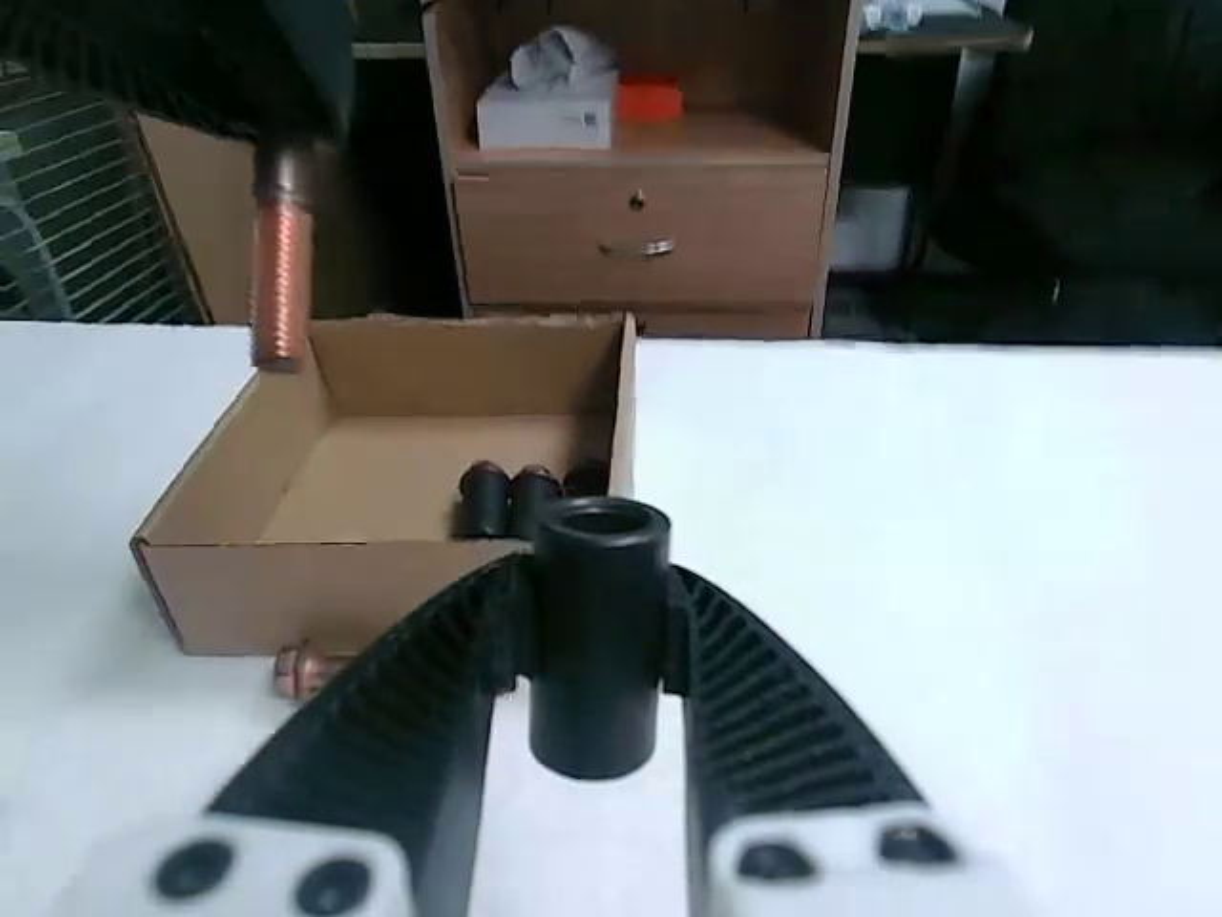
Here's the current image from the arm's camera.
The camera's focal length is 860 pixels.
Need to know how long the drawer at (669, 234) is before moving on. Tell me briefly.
0.397 m end to end.
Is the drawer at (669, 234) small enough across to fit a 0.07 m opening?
nope
